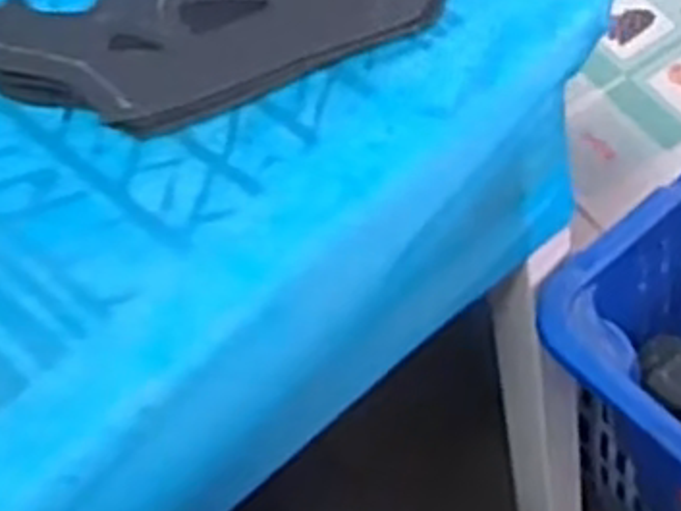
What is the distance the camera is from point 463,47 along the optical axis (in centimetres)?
57.2

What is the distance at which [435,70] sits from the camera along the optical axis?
567 millimetres

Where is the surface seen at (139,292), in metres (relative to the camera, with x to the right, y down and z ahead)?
(-0.080, 0.015, 0.519)

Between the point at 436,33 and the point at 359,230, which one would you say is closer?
the point at 359,230

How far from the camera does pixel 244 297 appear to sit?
51.2cm

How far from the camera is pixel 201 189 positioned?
1.793 ft

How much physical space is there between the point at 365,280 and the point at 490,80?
10.9cm

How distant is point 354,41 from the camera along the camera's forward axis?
57.7 centimetres

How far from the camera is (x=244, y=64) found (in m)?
0.57

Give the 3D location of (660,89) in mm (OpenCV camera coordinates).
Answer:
(277, -144, 1047)

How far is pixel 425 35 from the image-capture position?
0.58 m

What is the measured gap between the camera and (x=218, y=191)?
0.54 meters

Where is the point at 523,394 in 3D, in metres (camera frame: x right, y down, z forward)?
(0.128, 0.097, 0.859)

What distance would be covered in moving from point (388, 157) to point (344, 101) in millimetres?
46

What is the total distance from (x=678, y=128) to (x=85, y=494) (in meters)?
0.68

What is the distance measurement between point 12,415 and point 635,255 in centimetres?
41.5

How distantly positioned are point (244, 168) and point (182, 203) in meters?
0.03

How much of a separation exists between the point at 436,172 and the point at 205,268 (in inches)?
4.12

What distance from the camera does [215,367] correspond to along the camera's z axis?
50.1 centimetres
